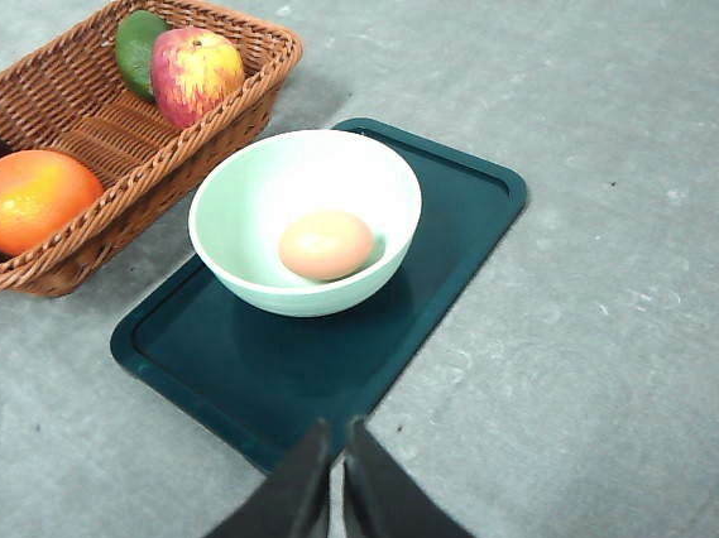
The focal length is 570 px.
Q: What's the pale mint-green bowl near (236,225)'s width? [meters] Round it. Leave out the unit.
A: 0.13
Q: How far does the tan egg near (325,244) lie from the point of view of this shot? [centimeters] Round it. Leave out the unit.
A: 33
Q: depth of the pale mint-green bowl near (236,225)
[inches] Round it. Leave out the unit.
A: 14
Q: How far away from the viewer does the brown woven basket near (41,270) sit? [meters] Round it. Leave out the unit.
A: 0.32
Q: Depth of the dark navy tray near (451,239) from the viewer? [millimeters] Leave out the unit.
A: 382
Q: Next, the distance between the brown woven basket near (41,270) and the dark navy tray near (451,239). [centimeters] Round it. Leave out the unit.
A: 25
